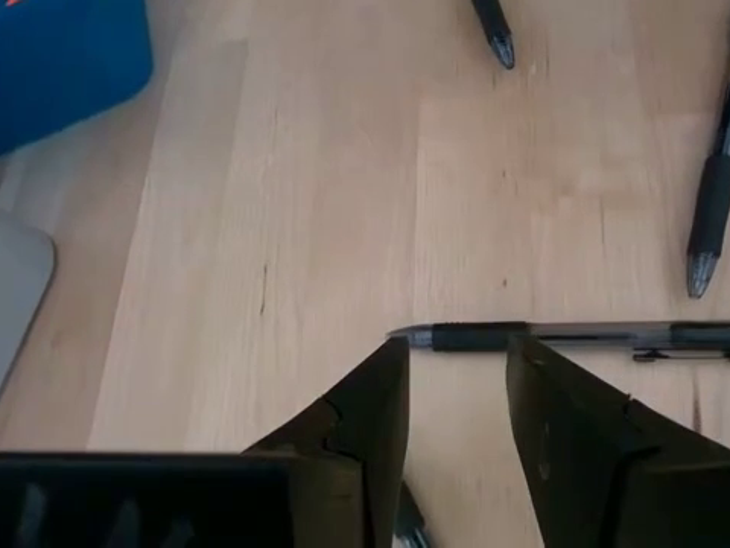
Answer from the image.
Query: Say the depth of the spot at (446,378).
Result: The spot at (446,378) sits about 183 millimetres away.
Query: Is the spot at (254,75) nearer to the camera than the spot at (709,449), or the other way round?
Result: Should be the spot at (709,449).
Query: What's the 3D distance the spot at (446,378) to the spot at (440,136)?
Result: approx 107 millimetres
